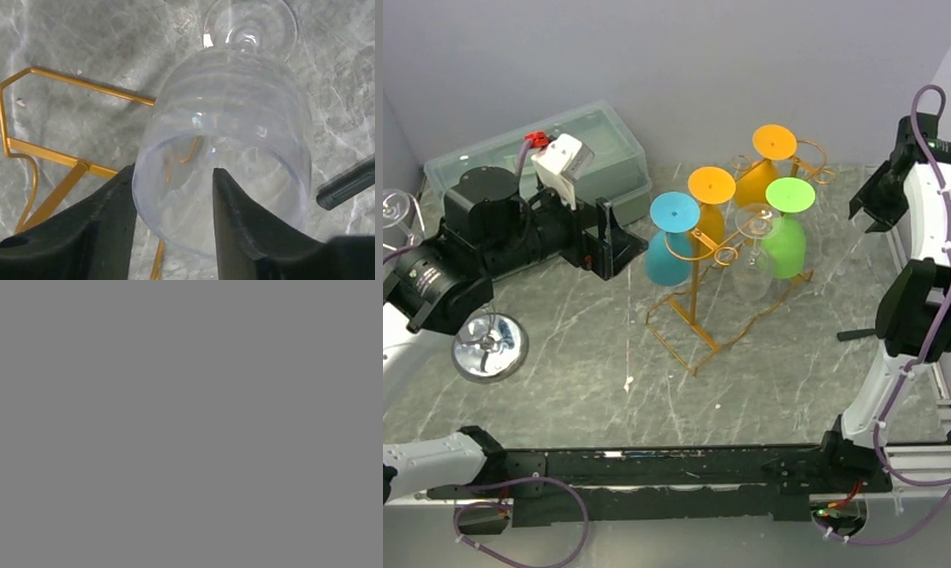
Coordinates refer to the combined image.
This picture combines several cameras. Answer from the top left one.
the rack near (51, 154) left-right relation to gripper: Left.
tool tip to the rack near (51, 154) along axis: 10.1 centimeters.
